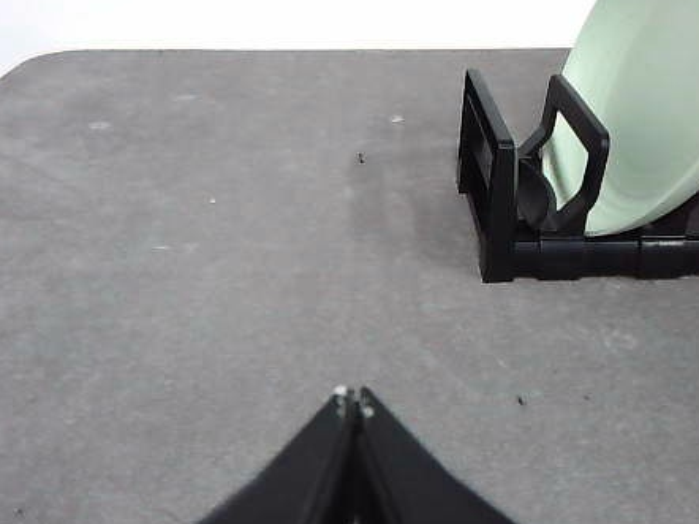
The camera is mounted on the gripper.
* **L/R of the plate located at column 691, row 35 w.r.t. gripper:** Right.
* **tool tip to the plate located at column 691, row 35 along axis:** 30 centimeters.
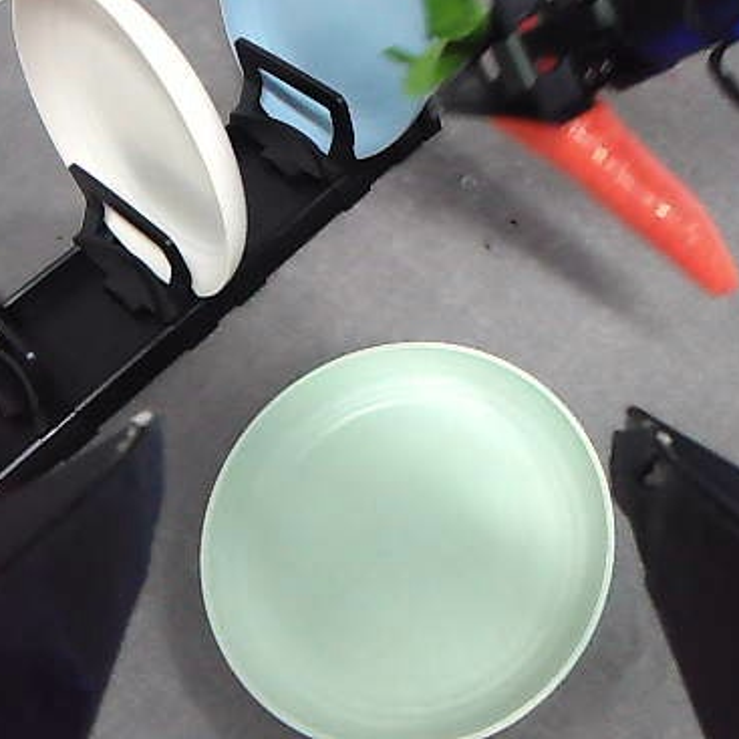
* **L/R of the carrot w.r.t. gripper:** Right.
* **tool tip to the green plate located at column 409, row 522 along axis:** 28 centimeters.
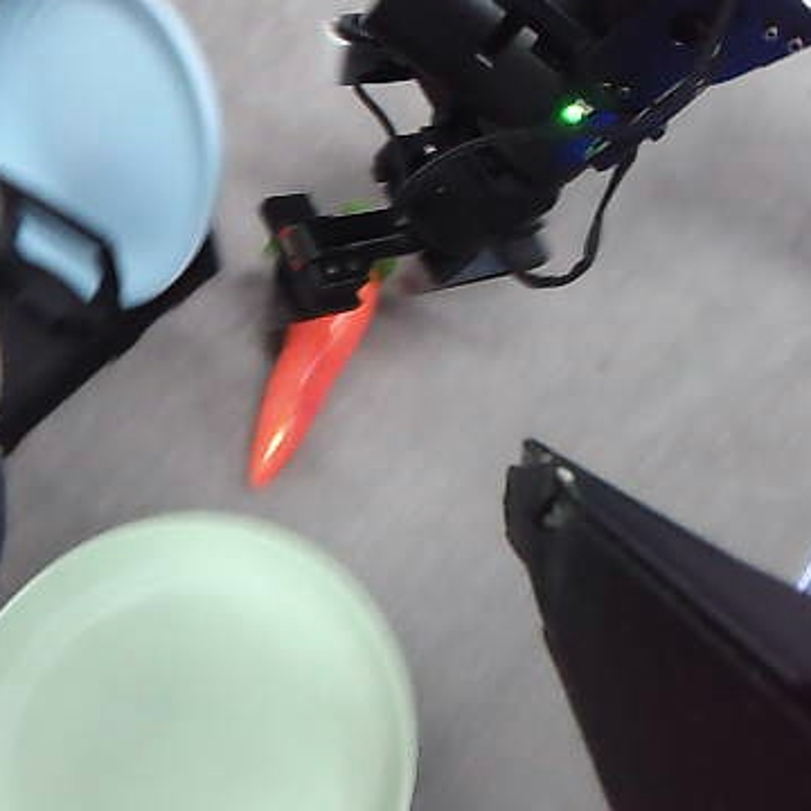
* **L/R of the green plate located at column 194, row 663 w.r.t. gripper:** Left.
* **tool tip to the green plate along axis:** 27 centimeters.
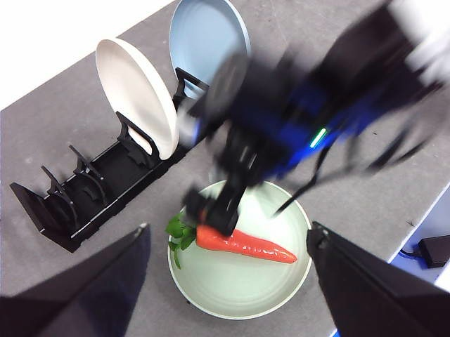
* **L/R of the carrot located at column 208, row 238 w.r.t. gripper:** Left.
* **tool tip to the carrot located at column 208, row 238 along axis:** 26 centimeters.
